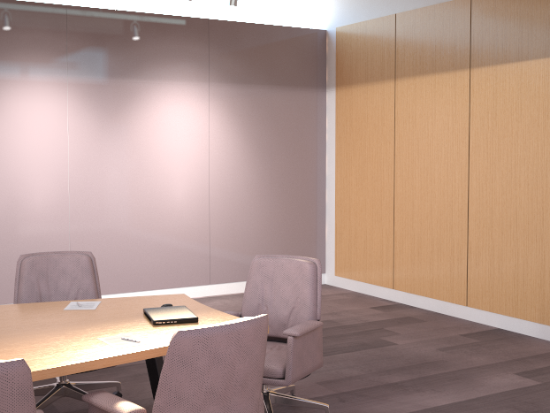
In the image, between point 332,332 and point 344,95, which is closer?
point 332,332

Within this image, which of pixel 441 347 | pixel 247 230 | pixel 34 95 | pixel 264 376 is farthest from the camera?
pixel 247 230

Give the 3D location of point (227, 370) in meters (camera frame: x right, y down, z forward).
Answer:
(-0.18, 0.63, 3.00)

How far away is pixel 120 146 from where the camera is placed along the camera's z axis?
26.5 feet

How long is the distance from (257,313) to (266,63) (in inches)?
184

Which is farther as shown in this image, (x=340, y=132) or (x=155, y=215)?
(x=340, y=132)

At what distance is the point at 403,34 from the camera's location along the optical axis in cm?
809

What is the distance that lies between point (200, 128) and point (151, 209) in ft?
3.38

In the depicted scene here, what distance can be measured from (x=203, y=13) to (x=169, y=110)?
1.30 m

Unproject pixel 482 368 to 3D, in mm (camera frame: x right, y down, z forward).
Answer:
(1532, 1195, 5813)

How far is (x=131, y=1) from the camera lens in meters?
8.37

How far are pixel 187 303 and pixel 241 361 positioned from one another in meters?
1.39

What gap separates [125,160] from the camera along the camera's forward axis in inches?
319

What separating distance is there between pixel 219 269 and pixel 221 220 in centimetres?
54

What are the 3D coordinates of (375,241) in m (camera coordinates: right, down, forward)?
(1.10, 0.39, 8.62)

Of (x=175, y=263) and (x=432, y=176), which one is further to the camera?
(x=175, y=263)

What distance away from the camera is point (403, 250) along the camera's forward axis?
822cm

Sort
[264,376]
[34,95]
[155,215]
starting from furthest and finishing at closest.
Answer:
1. [155,215]
2. [34,95]
3. [264,376]

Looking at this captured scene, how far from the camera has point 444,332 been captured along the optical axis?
22.9 ft

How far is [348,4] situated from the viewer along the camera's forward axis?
8.90 m

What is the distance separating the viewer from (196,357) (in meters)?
2.90

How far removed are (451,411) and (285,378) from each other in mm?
1220

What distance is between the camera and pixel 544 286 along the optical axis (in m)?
6.67
